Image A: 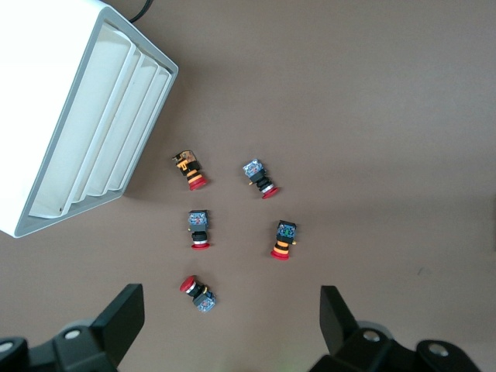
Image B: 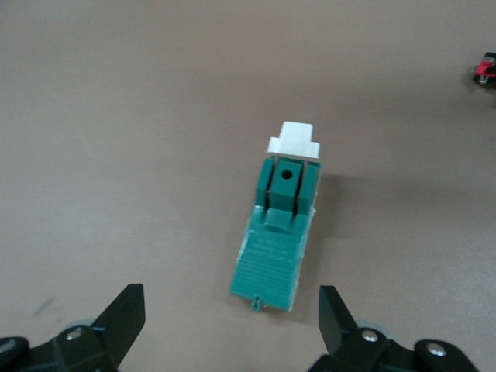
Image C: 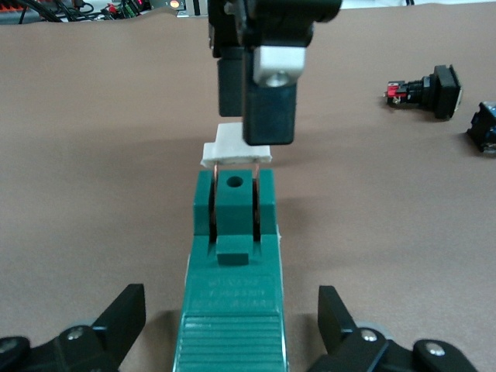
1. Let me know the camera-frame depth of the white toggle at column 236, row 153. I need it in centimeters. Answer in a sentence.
In camera coordinates, the white toggle at column 236, row 153 has a depth of 16.6 centimetres.
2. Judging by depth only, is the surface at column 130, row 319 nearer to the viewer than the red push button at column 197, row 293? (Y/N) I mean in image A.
Y
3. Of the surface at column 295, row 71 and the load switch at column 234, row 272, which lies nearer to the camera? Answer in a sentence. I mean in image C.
Between the surface at column 295, row 71 and the load switch at column 234, row 272, the lens is nearest to the surface at column 295, row 71.
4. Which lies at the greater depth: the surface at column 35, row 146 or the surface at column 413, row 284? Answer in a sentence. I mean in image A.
Of the two, the surface at column 35, row 146 and the surface at column 413, row 284, the farther is the surface at column 413, row 284.
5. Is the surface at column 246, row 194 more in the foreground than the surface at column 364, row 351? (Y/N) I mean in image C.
N
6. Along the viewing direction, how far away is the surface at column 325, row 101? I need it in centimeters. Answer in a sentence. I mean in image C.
The photo places the surface at column 325, row 101 at a depth of 31.9 centimetres.
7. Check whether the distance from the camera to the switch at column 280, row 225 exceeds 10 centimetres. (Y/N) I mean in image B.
Y
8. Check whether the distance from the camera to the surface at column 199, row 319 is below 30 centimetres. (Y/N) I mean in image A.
N
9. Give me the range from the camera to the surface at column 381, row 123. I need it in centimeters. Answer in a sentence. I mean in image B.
Seen from the camera, the surface at column 381, row 123 lies at a depth of 29.1 centimetres.
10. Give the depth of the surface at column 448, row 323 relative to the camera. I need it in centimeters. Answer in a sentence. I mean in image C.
The camera sees the surface at column 448, row 323 at a depth of 14.9 centimetres.
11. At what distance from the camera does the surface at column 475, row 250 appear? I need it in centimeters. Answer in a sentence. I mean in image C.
The surface at column 475, row 250 is at a depth of 18.0 centimetres.
